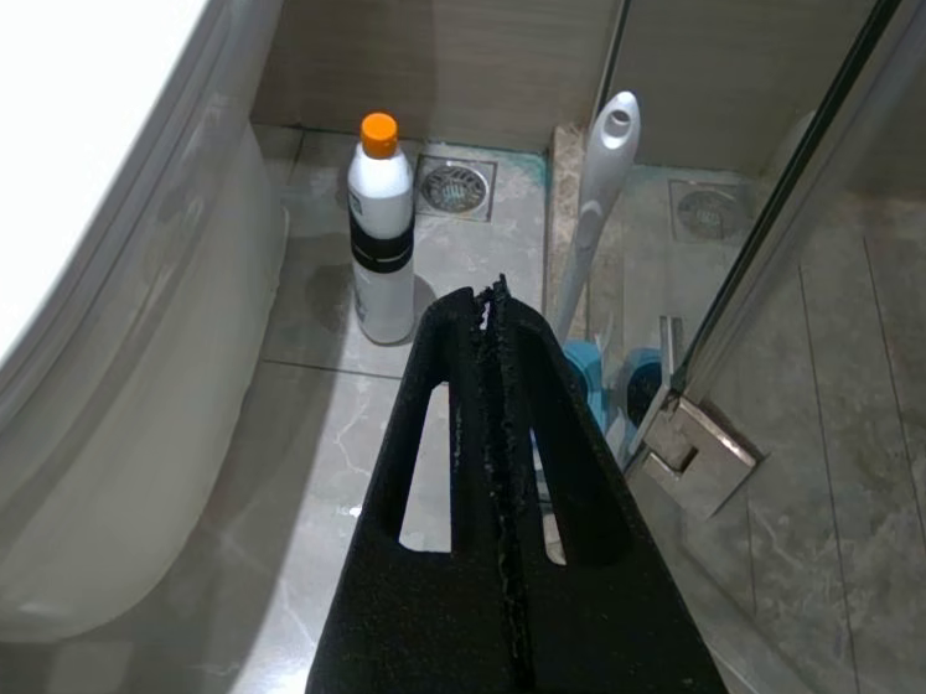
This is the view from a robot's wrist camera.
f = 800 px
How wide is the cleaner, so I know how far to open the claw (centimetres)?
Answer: 6.1 cm.
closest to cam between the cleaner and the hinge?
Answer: The hinge.
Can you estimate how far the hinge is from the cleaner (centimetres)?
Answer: 37.6 cm.
